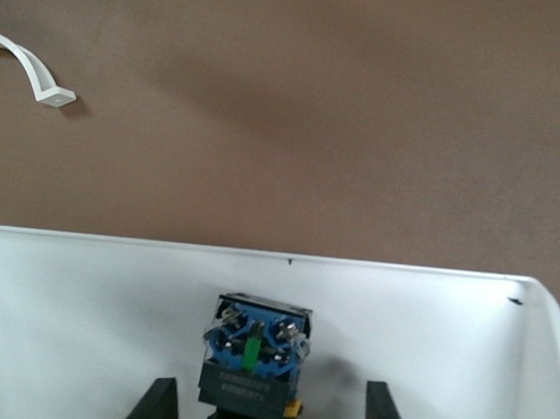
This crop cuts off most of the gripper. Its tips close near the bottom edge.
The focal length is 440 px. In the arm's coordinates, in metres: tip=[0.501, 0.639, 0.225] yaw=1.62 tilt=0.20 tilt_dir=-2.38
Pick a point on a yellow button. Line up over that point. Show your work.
Yellow button: at (249, 391)
Where the gripper would land: (273, 399)
Error right in the image ≈ -0.007 m
Error up in the image ≈ 0.006 m
Image right, in the arm's axes = (cos(yaw), sin(yaw)) = (cos(1.62), sin(1.62)) = (-0.049, 0.999)
Image up, in the arm's axes = (-sin(yaw), cos(yaw)) = (-0.999, -0.049)
Move = error right × image right + error up × image up = -0.007 × (-0.049, 0.999) + 0.006 × (-0.999, -0.049) = (-0.006, -0.007) m
Goal = tip + move = (0.501, 0.639) + (-0.006, -0.007) = (0.495, 0.632) m
Distance to move = √((-0.006)² + (-0.007)²) = 0.009 m
Lined up to begin with (within 0.02 m)? 0.009 < 0.02, so yes
